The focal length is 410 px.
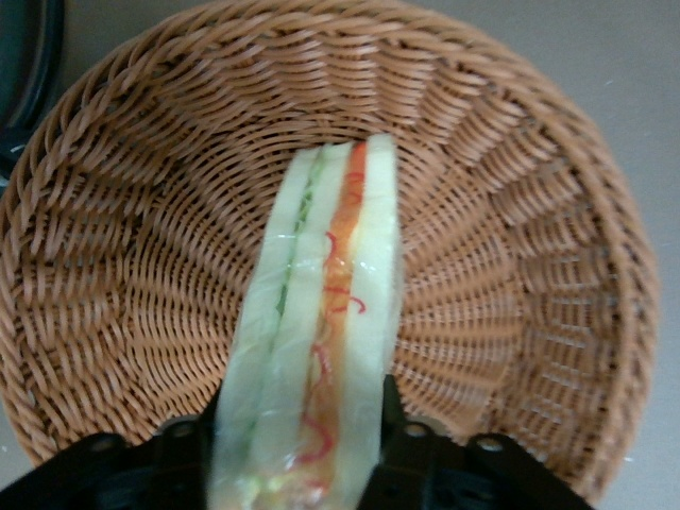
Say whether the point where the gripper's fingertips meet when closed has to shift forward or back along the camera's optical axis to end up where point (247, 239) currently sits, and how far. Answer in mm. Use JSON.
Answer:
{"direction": "forward", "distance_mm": 51}

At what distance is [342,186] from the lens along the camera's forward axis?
174mm

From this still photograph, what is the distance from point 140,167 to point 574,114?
0.628 ft

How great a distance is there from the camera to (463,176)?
0.202 meters

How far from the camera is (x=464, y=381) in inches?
8.76

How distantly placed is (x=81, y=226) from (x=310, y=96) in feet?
0.413

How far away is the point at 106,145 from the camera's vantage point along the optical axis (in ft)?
0.593

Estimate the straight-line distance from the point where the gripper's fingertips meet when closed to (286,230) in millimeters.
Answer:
66

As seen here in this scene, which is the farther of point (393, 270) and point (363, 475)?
point (393, 270)

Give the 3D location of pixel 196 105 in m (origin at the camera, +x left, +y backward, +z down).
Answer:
(0.067, -0.188, -0.071)

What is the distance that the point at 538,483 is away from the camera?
9.2 cm

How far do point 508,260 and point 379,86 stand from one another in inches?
4.16

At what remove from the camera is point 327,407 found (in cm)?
13.3

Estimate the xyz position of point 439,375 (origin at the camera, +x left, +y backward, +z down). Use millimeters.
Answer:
(-52, -222, 62)

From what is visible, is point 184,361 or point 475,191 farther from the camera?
point 184,361

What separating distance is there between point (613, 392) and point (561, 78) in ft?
0.500

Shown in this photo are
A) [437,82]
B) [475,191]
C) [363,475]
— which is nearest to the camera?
[363,475]

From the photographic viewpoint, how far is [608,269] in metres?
0.172

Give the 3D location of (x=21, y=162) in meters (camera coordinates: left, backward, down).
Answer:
(0.133, -0.169, -0.041)

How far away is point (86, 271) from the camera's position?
207mm

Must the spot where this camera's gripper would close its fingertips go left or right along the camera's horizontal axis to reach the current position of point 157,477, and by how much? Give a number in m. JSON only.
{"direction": "left", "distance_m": 0.028}

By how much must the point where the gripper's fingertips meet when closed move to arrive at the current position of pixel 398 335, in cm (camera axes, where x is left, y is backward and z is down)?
(-4.2, -5.5, -1.3)

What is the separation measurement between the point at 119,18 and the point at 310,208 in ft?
0.487

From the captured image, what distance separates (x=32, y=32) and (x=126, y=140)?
0.293 feet

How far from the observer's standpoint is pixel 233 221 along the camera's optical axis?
0.213 metres

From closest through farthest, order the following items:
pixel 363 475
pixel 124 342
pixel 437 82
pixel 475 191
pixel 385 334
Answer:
1. pixel 363 475
2. pixel 385 334
3. pixel 437 82
4. pixel 475 191
5. pixel 124 342

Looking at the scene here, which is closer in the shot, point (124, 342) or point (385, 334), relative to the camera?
point (385, 334)
